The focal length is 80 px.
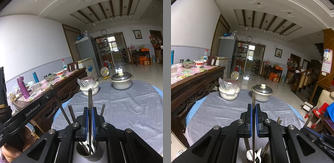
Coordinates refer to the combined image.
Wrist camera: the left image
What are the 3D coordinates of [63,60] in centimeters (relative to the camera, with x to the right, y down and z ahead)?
(-29.7, -34.1, 120.2)

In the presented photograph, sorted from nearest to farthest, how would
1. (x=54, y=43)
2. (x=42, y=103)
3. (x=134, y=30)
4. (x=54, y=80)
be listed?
(x=42, y=103) → (x=54, y=80) → (x=54, y=43) → (x=134, y=30)

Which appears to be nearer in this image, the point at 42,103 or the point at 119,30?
the point at 42,103

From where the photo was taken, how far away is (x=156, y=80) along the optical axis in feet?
4.756

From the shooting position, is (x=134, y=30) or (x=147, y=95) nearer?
(x=147, y=95)

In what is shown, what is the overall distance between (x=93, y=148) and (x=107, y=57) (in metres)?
4.857

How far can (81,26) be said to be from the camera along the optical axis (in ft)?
11.444

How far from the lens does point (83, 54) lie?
3.168m

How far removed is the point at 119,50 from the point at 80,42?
2738 mm

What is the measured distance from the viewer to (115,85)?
2.098 ft

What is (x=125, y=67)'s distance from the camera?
351.0 cm

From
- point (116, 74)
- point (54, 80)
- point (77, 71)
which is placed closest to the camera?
point (116, 74)

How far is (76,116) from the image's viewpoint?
499 mm

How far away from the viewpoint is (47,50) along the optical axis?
1.846m

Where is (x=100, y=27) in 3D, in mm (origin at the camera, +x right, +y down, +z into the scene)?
(1076, -3329, 3871)

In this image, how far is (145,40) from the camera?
296.0 cm

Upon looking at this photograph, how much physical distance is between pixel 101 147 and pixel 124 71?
10.890ft

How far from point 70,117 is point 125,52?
501.4cm

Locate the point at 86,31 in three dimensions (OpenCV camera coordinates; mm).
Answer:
(154, -2077, 2780)

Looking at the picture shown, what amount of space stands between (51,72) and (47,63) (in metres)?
0.279

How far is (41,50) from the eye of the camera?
65.31 inches

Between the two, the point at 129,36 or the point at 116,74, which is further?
the point at 129,36

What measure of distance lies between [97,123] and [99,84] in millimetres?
828
